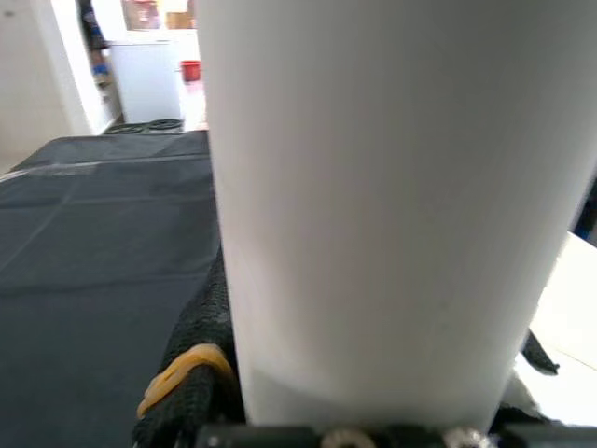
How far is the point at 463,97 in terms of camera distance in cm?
4.2

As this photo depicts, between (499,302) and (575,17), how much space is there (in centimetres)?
3.8

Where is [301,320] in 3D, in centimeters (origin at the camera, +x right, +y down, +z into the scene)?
(0.1, 1.6, 5.9)

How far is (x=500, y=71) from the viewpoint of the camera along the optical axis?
4.1 cm

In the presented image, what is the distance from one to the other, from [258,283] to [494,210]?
0.117 ft

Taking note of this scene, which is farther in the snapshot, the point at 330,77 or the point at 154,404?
the point at 154,404

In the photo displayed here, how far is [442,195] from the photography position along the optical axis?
4.7 cm

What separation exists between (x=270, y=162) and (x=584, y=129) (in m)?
0.039

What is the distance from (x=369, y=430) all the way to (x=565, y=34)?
0.066 meters

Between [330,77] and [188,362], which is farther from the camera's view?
[188,362]

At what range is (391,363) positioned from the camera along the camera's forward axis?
0.060 m

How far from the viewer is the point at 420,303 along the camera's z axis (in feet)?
0.178

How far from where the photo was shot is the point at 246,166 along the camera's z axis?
0.054 m

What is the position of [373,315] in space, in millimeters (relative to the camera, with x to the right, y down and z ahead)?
(11, 14, 56)

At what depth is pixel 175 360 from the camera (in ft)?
0.209

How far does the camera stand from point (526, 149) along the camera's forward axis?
0.045 meters

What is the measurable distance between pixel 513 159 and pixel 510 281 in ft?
0.063

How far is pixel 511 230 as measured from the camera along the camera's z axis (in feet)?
0.164

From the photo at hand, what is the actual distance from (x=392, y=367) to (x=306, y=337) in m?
0.015

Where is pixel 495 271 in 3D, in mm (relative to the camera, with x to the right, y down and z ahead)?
(28, 7, 53)

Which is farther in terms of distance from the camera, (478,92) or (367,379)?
(367,379)
